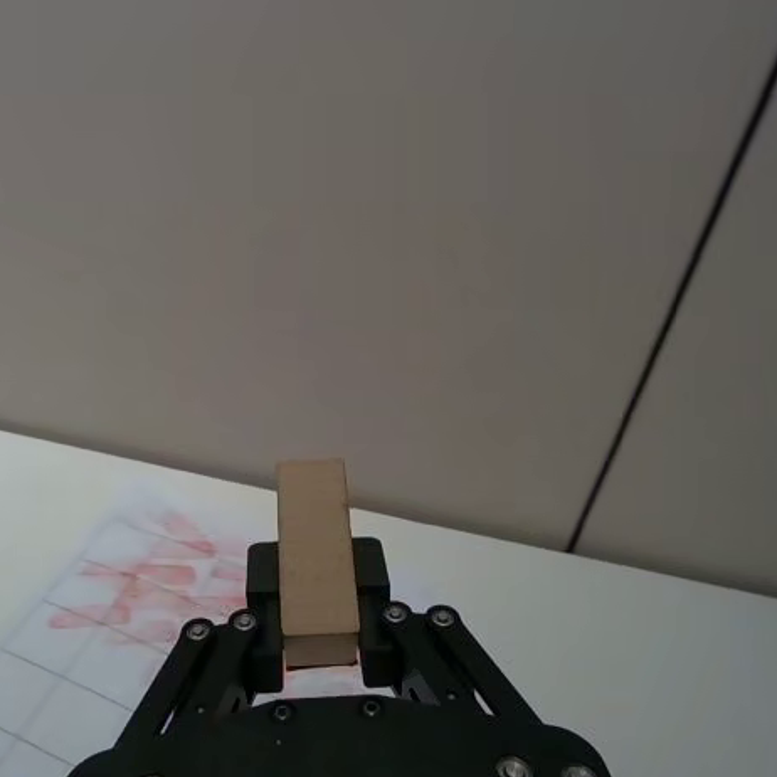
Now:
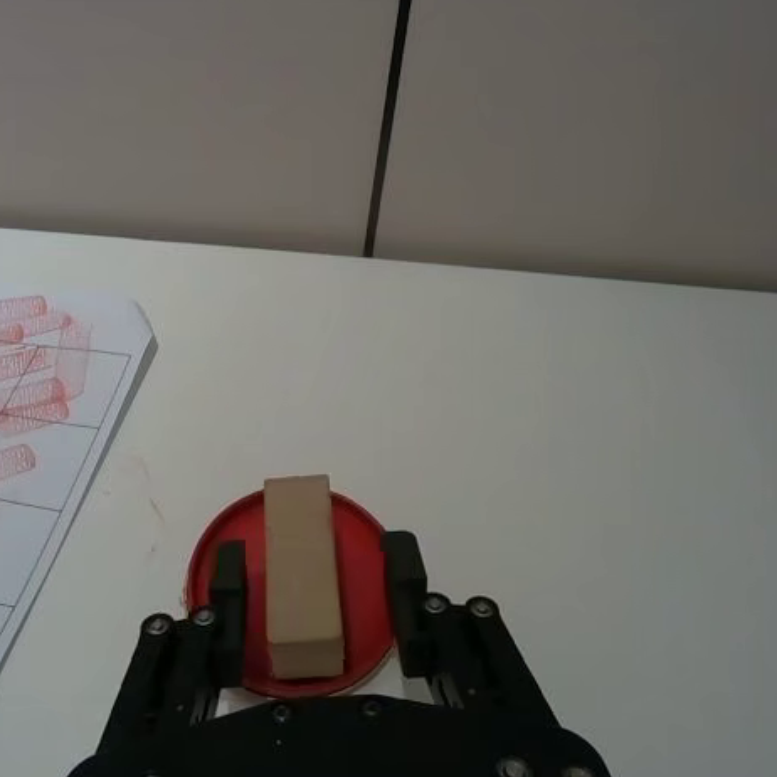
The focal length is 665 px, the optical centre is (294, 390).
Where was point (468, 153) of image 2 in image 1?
[663, 496]
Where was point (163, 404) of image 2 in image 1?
hidden
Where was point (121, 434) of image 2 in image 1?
hidden
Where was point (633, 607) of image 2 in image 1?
out of view
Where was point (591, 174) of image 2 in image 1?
[759, 521]
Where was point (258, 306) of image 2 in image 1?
[496, 586]
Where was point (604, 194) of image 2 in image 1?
[770, 534]
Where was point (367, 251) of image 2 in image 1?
[570, 546]
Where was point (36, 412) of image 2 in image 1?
hidden
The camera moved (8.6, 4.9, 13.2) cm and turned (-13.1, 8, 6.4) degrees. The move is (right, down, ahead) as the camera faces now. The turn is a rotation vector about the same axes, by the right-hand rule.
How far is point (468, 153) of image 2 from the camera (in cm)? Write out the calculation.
In image 1: (663, 496)
Lens distortion: small
With the camera's turn undone = (663, 496) rotated by (13.1, -8, -6.4) degrees = (549, 307)
Disparity in y = 307 − 153 = 154 px
Pixels from centre = 307 − 390 = -83 px
Depth = (focal length × move down − pixels from centre × move ahead) / disparity = (665 × 4.9 − (-83) × 13.2) / 154 = (3258.5 − (-1095.6)) / 154 = 4354.1 / 154 = 28.3 cm
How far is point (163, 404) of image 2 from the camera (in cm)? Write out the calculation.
In image 1: hidden, so can't triangulate
Estimated depth ≈ 25.3 cm
